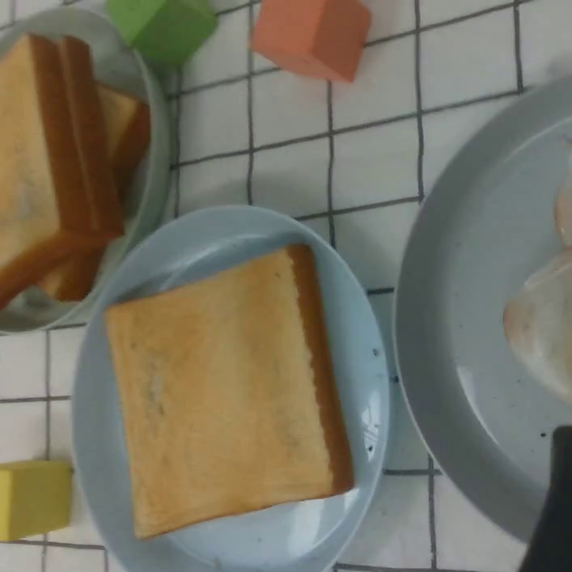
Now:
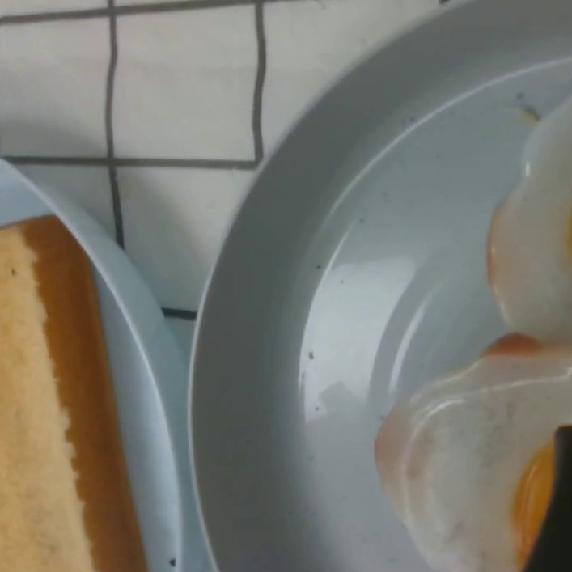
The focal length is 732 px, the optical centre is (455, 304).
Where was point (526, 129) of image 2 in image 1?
[568, 150]
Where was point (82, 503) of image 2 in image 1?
[319, 406]
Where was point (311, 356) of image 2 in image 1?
[456, 295]
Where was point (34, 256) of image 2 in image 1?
[292, 261]
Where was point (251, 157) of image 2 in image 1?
[416, 194]
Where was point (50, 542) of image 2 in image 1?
[295, 437]
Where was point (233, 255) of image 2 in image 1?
[417, 231]
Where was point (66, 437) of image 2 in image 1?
[309, 365]
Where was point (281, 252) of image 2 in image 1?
[441, 230]
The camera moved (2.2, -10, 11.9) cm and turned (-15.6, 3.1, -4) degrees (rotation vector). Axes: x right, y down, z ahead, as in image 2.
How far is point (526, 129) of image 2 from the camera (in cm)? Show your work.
Match in image 1: (568, 150)
Lens distortion: small
Without the rotation = (568, 150) rotated by (15.6, -3.1, 4) degrees = (556, -66)
Shift in y = -66 - 129 = -195 px
Pixels from centre = -66 - 304 = -370 px
Depth = (focal length * move down - pixels from centre * move ahead) / shift = (732 * (-10) - (-370) * 11.9) / (-195) = (-7320 - (-4403)) / (-195) = -2917 / (-195) = 15.0 cm
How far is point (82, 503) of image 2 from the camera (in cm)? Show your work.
Match in image 1: (319, 406)
Lens distortion: small
Without the rotation = (319, 406) rotated by (15.6, -3.1, 4) degrees = (277, 194)
Shift in y = 194 - 503 = -309 px
Pixels from centre = 194 - 304 = -110 px
Depth = (focal length * move down - pixels from centre * move ahead) / shift = (732 * (-10) - (-110) * 11.9) / (-309) = (-7320 - (-1309)) / (-309) = -6011 / (-309) = 19.5 cm
